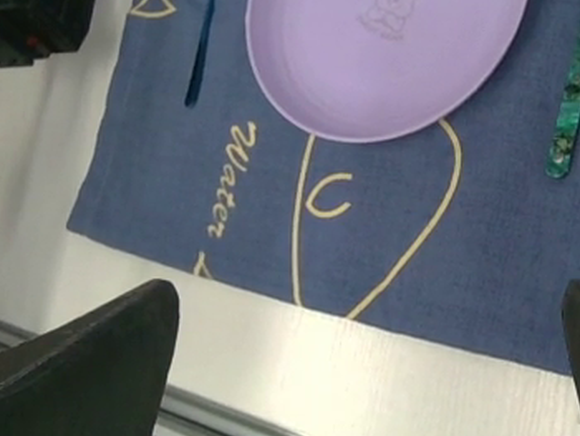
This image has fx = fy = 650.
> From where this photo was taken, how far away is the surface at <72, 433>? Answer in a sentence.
It's about 105 mm away.
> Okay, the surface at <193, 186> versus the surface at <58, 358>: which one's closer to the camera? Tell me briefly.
The surface at <58, 358>, by the look of it.
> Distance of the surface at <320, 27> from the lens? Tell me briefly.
452 mm, roughly.
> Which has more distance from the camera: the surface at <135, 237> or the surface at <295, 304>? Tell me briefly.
The surface at <135, 237>, I'd say.
